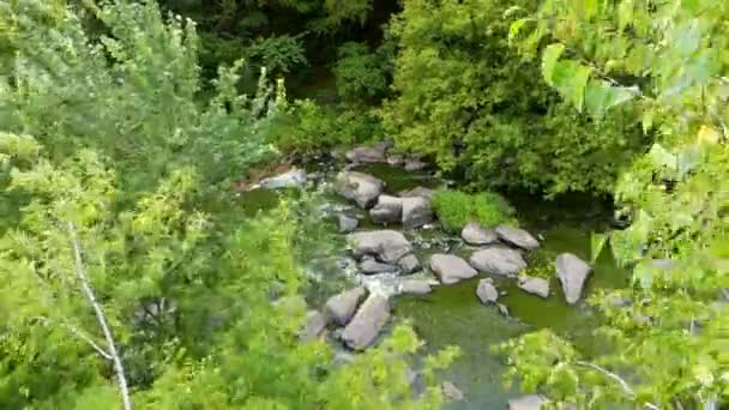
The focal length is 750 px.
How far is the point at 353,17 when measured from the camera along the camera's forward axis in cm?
1461

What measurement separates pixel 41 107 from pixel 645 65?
4457mm

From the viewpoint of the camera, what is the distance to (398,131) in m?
12.2

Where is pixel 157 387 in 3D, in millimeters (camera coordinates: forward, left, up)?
(3729, 1033, -914)

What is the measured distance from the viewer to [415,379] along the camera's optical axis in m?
6.75

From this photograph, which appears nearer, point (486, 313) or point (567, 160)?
point (486, 313)

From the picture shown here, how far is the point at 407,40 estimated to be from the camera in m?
11.5

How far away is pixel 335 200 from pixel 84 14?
4.37m

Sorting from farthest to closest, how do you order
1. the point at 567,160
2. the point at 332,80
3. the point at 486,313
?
the point at 332,80
the point at 567,160
the point at 486,313

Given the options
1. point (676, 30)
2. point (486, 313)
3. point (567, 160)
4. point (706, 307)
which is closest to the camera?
point (676, 30)

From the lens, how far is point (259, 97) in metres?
6.04

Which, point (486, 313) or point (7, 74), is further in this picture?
point (486, 313)

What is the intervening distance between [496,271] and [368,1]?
7.22 meters

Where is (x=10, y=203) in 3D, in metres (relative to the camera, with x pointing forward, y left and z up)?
(5.16, 2.45, 0.01)

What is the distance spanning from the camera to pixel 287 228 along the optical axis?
5148 mm

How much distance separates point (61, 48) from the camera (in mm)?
5504

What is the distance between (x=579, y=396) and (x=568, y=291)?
5515mm

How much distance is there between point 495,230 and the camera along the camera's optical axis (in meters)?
10.2

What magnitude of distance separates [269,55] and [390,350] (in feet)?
35.7

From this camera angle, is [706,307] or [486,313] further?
[486,313]

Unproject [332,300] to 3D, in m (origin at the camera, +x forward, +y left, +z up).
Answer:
(8.33, 0.35, -1.06)

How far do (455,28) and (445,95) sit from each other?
103 centimetres

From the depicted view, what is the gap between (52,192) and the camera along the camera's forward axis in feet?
13.0
